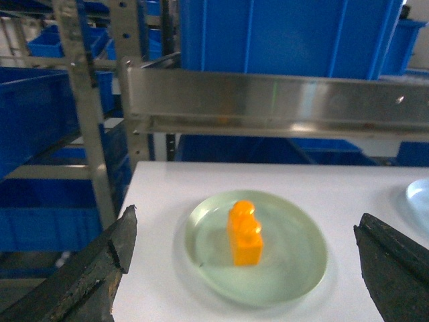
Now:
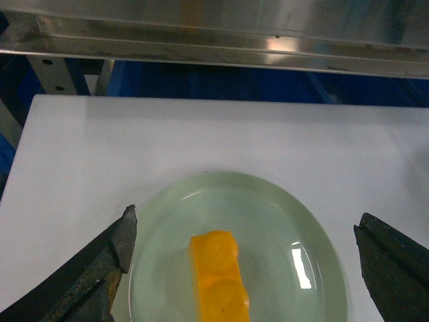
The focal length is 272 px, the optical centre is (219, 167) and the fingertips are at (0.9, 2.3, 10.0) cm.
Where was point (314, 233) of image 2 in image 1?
[307, 224]
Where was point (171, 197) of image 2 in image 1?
[217, 202]
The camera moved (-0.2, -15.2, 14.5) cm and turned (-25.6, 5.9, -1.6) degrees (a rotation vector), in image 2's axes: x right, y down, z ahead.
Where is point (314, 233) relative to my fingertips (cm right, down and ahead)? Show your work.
Match in image 1: (307, 224)
Lens distortion: small
Corrected for the turn = (307, 224) rotated by (25.6, -5.9, 1.6) degrees = (277, 102)
Disparity in y = 102 - 233 = -131 px
Pixels from centre = 102 - 167 = -65 px
Depth = (focal length * move down - pixels from centre * move ahead) / disparity = (272 * (-15.2) - (-65) * 14.5) / (-131) = (-4134.4 - (-942.5)) / (-131) = -3191.9 / (-131) = 24.4 cm
Right of the camera = (x - centre x) * depth / focal length = (314 - 219) * 24.4 / 272 = 8.5 cm
Down from the camera = (y - centre y) * depth / focal length = (233 - 167) * 24.4 / 272 = 5.9 cm
Offset = (right, down, depth) - fingertips = (8.5, 5.9, 24.4) - (0.9, 2.3, 10.0) = (7.6, 3.6, 14.4) cm
Is that point where the fingertips would close? no
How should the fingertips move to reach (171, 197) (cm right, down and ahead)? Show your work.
Match in image 1: (217, 202)
Lens distortion: small
Corrected for the turn = (217, 202) rotated by (25.6, -5.9, 1.6) degrees = (188, 76)
Disparity in y = 76 - 197 = -121 px
Pixels from centre = 76 - 167 = -91 px
Depth = (focal length * move down - pixels from centre * move ahead) / disparity = (272 * (-15.2) - (-91) * 14.5) / (-121) = (-4134.4 - (-1319.5)) / (-121) = -2814.9 / (-121) = 23.3 cm
Right of the camera = (x - centre x) * depth / focal length = (171 - 219) * 23.3 / 272 = -4.1 cm
Down from the camera = (y - centre y) * depth / focal length = (197 - 167) * 23.3 / 272 = 2.6 cm
Offset = (right, down, depth) - fingertips = (-4.1, 2.6, 23.3) - (0.9, 2.3, 10.0) = (-5.0, 0.3, 13.3) cm
Is that point where the fingertips would close? no
